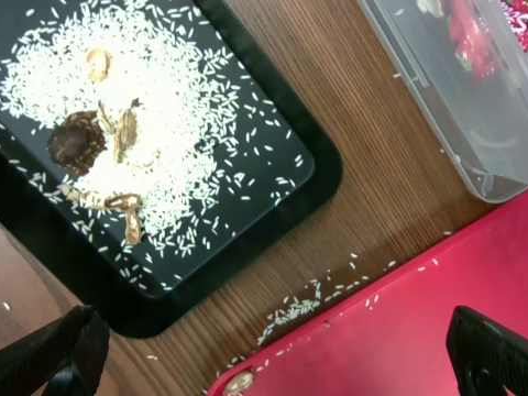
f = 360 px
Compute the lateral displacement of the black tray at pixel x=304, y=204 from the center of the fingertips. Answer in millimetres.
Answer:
Right 20 millimetres
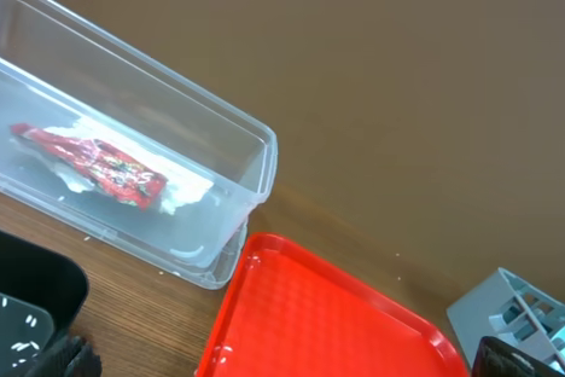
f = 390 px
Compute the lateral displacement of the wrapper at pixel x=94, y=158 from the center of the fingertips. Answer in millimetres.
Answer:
Left 155 millimetres
